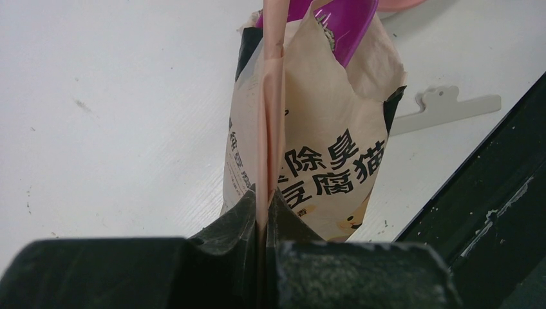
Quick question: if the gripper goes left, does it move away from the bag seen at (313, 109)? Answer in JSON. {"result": true}
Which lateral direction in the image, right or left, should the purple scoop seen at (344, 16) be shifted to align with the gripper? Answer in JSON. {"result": "left"}
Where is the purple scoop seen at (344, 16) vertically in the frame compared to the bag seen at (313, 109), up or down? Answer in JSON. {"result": "up"}
